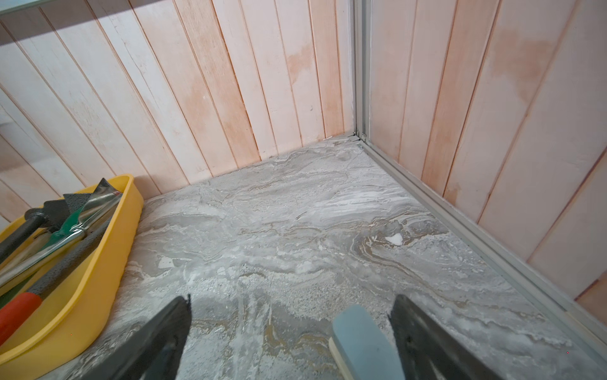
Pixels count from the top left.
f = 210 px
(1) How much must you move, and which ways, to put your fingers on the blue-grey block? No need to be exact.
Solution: Right: 0.05 m, down: 0.09 m, forward: 0.04 m
